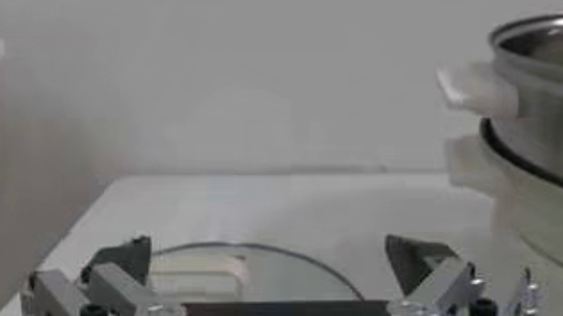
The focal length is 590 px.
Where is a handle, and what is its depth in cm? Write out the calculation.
Position in the image: (478, 93)
Edges: (442, 91), (515, 91)
Size in pixels = 515 - 442 = 73 px
True size ≈ 4.6 cm
Distance from the camera = focal length * true size / size in pixels = 590 * 4.6 / 73 = 37.2 cm
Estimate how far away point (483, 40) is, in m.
0.699
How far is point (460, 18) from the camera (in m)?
0.695
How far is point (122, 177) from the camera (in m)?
0.824
